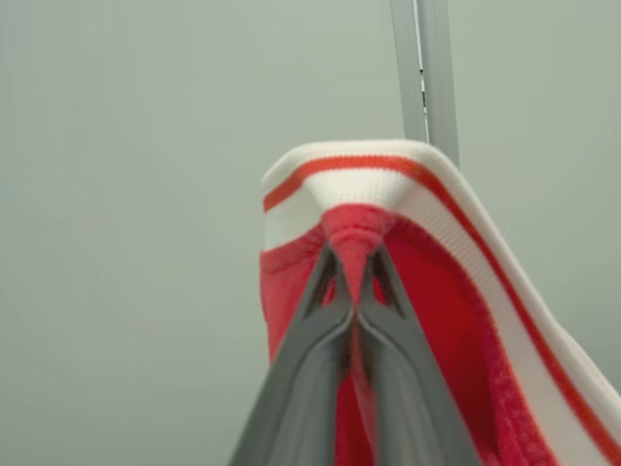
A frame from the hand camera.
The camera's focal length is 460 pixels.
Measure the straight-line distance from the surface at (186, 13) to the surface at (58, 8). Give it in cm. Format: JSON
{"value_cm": 13.4}
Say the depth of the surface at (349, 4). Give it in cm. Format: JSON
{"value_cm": 54.6}
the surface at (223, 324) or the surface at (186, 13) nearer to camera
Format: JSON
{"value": "surface at (186, 13)"}
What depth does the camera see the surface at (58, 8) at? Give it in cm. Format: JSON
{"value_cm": 49.3}
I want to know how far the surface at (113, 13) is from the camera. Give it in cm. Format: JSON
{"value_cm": 50.4}
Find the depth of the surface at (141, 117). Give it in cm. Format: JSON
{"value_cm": 53.2}
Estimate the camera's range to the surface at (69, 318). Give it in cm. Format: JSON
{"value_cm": 56.4}
